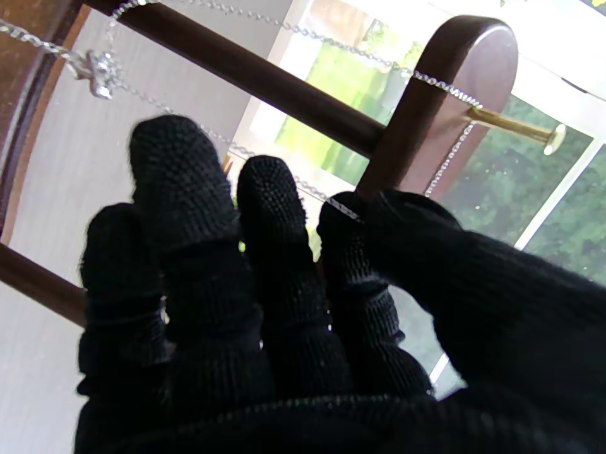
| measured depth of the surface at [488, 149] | 52.2 cm. |
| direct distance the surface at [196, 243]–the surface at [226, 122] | 37.0 cm. |
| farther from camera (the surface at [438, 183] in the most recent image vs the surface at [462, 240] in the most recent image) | The surface at [438, 183] in the most recent image. |
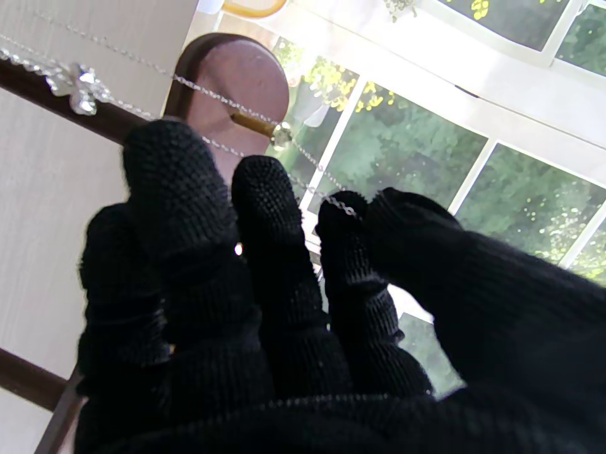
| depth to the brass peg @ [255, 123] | 14.6 cm. |
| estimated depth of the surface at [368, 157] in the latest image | 55.5 cm. |
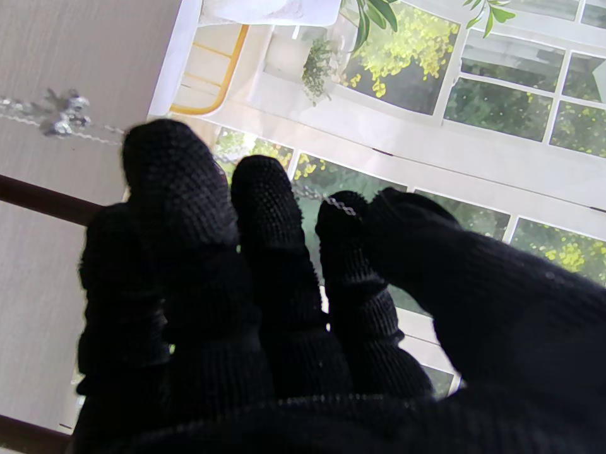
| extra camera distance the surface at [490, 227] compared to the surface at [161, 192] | 56.9 cm. |
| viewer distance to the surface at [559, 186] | 62.0 cm. |
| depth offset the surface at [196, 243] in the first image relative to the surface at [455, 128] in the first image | -5.1 cm. |
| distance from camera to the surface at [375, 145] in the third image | 65.2 cm. |
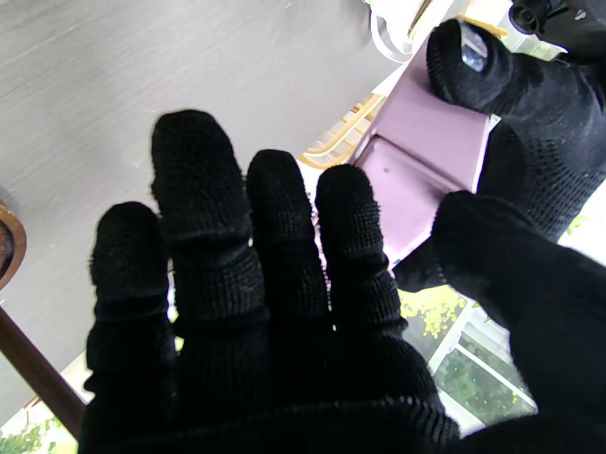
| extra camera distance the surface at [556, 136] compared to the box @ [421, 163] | 2.8 cm. |
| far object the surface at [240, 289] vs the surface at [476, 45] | The surface at [476, 45]. |
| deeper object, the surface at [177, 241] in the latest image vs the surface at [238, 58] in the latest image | The surface at [238, 58] in the latest image. |
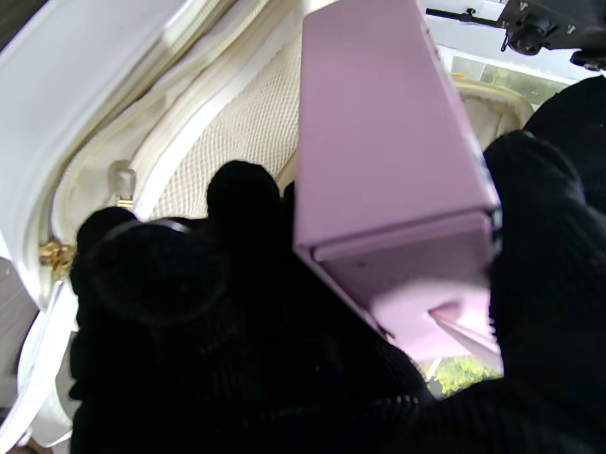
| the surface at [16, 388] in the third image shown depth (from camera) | 37.9 cm. |
